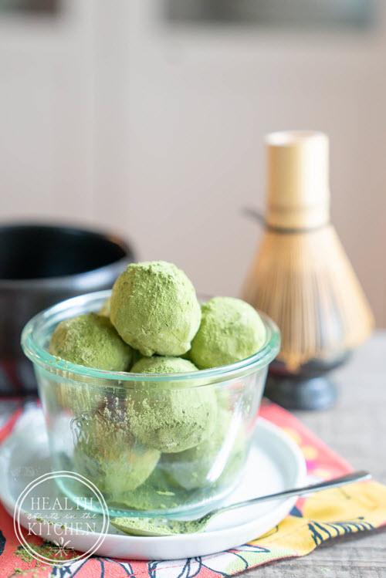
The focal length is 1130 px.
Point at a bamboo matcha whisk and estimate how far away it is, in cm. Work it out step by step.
Pixel: (306, 265)
Edge pixels: (292, 133), (319, 404)
Apparent size = √((319 − 292)² + (404 − 133)²) = 272 px
Real size ≈ 14.5 cm
Depth = focal length × real size ÷ apparent size = 1130 × 14.5 ÷ 272 = 60.2 cm
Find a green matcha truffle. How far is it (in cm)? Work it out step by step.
Pixel: (170, 407)
Edge pixels: (143, 357), (191, 447)
Apparent size = √((191 − 143)² + (447 − 357)²) = 102 px
Real size ≈ 4.0 cm
Depth = focal length × real size ÷ apparent size = 1130 × 4.0 ÷ 102 = 44.3 cm
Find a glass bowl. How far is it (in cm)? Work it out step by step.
Pixel: (147, 423)
Edge pixels: (40, 393), (248, 448)
Apparent size = √((248 − 40)² + (448 − 393)²) = 215 px
Real size ≈ 8.8 cm
Depth = focal length × real size ÷ apparent size = 1130 × 8.8 ÷ 215 = 46.3 cm
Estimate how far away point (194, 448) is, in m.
0.459
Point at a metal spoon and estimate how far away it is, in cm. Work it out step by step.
Pixel: (201, 522)
Edge pixels: (122, 531), (370, 475)
Apparent size = √((370 − 122)² + (531 − 475)²) = 254 px
Real size ≈ 10.3 cm
Depth = focal length × real size ÷ apparent size = 1130 × 10.3 ÷ 254 = 45.8 cm
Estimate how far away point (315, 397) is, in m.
0.603
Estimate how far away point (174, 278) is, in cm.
46.4
